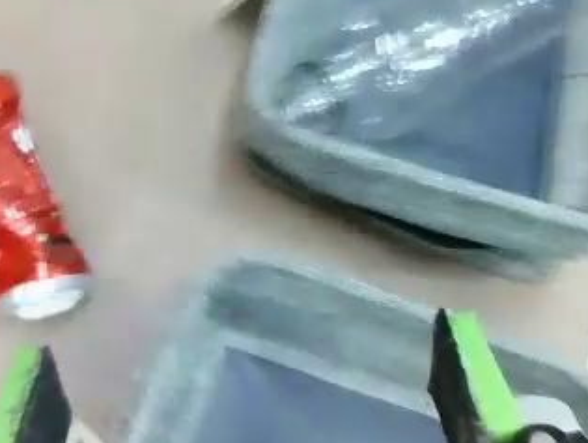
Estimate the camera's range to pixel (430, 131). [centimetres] 40.8
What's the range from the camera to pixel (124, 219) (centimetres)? 36.4
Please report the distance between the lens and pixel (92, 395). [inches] 13.4
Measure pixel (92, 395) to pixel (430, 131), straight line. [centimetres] 24.9
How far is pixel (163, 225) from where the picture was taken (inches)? 14.5
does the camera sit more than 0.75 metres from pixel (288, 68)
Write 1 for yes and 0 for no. 0
